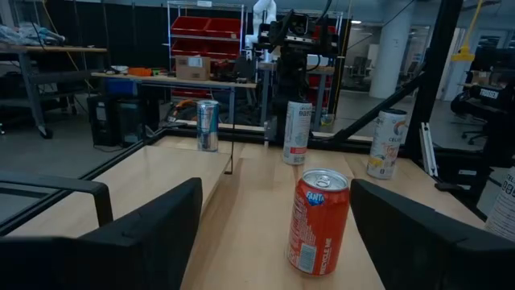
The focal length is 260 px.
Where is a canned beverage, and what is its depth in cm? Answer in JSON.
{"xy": [206, 105], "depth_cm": 62.9}
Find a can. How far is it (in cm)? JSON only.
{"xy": [320, 201], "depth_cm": 28.2}
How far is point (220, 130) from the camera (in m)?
0.840
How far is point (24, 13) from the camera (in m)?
3.528
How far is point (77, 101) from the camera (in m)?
4.063
